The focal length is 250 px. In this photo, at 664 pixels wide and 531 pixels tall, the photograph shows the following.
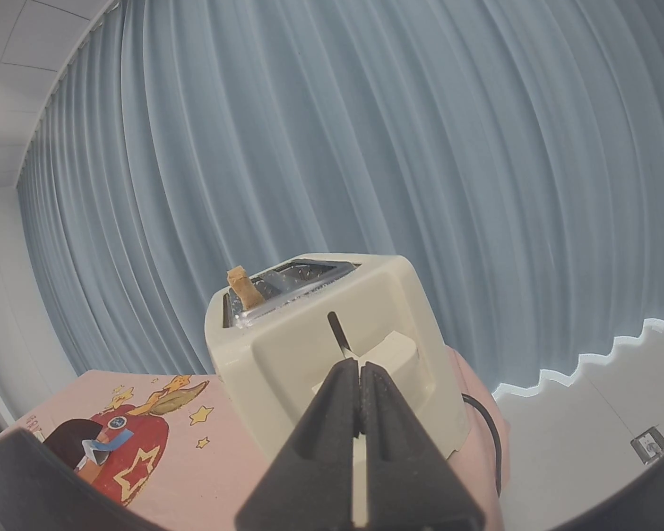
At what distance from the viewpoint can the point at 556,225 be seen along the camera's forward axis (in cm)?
58.9

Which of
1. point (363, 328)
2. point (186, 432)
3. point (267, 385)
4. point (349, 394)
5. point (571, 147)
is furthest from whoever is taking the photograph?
point (571, 147)

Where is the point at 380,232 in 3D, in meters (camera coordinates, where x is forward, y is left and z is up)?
(0.745, -0.150, 0.101)

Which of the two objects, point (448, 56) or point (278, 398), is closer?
point (278, 398)

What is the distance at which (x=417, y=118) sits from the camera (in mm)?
621

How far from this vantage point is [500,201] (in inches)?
24.92

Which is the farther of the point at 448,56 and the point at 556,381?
the point at 556,381

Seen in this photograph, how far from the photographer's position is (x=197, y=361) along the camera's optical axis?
116.1cm

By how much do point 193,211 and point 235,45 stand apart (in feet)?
2.278

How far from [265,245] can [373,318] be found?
0.786 metres

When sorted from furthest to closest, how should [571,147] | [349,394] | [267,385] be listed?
[571,147]
[267,385]
[349,394]

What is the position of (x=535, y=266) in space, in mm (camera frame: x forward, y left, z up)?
(665, -682, -20)

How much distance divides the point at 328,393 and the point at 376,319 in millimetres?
54

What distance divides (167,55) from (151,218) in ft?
2.462

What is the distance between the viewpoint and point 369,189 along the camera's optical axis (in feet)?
2.311

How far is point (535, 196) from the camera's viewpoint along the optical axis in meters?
0.590

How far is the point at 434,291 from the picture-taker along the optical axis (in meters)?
0.820

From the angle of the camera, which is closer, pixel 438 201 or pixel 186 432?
pixel 186 432

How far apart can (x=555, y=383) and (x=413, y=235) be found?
3.076ft

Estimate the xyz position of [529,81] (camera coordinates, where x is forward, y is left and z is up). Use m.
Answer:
(0.470, -0.588, 0.551)

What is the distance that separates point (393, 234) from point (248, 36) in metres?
0.928

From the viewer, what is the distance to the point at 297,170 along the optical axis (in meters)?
0.741

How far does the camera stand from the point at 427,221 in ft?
2.484
